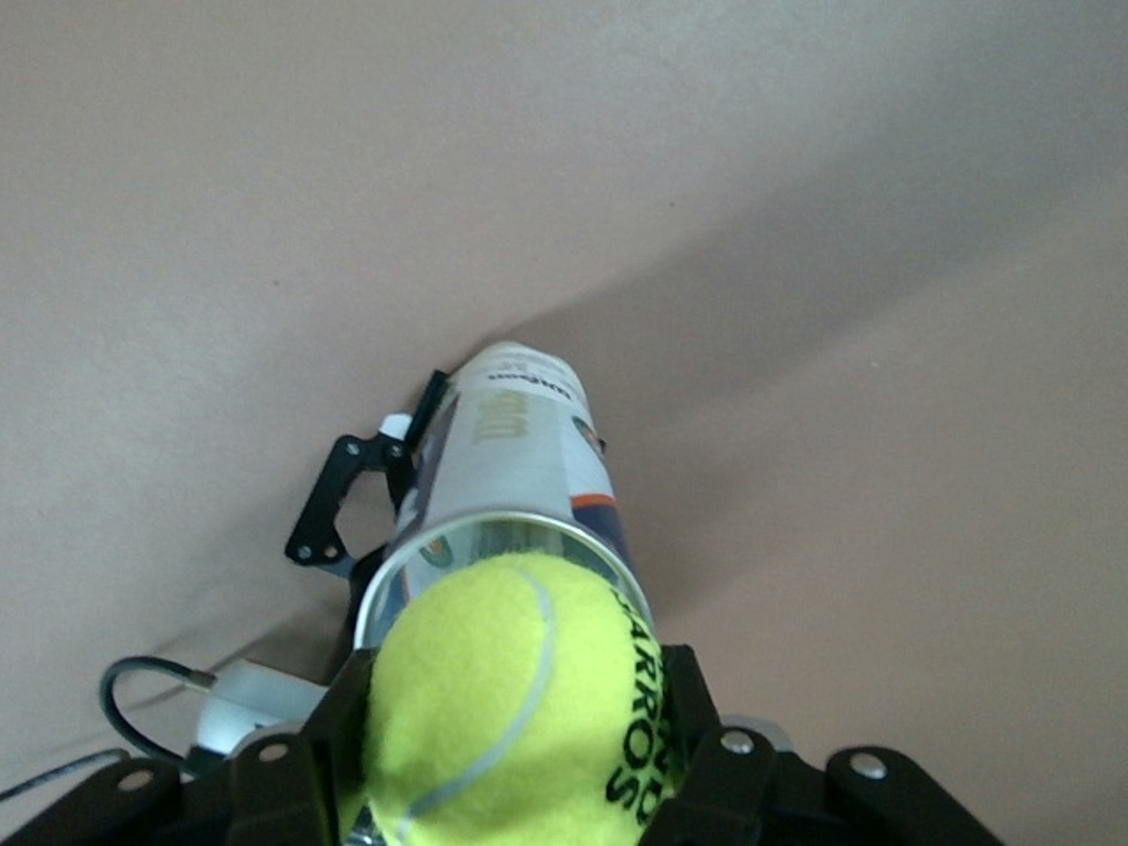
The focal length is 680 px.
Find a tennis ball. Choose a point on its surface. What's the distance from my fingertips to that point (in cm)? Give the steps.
Where the fingertips would meet: pixel (523, 674), depth ≈ 16.4 cm
Tennis ball: pixel (519, 730), depth ≈ 11.1 cm
Ahead = object depth - fingertip depth = 11.1 - 16.4 = -5.3 cm
Right of the fingertips ≈ 0.3 cm
Down from the fingertips ≈ -1.0 cm
Distance = sqrt(ahead^2 + right^2 + down^2) = sqrt((-5.3)^2 + 0.3^2 + (-1.0)^2) = 5.4 cm
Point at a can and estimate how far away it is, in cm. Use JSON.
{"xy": [512, 474], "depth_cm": 19.1}
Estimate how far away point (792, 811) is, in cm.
10.2
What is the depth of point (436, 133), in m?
0.323
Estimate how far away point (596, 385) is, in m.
0.365
